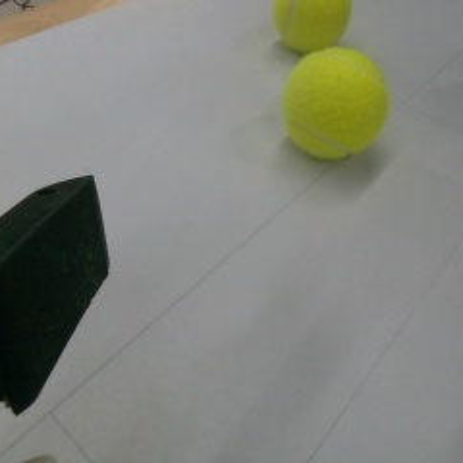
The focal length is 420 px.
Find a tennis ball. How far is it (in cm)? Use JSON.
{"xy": [334, 93], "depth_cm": 23.3}
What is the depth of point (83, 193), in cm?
8.7
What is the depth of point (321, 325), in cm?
20.2
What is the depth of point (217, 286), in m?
0.21
